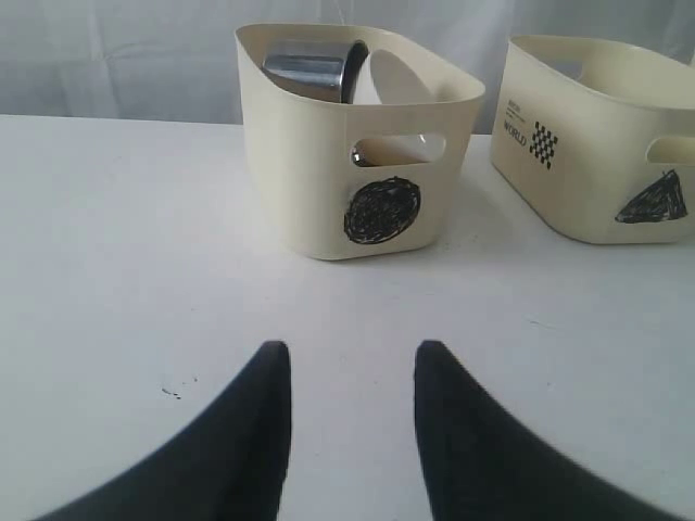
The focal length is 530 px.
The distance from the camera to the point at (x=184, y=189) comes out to 54.2 centimetres.
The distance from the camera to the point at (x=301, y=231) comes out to 43.8 centimetres.
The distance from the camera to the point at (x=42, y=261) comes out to 41.8 centimetres.
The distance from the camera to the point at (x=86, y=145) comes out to 61.1 centimetres.
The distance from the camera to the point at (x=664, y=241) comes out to 52.8 centimetres.
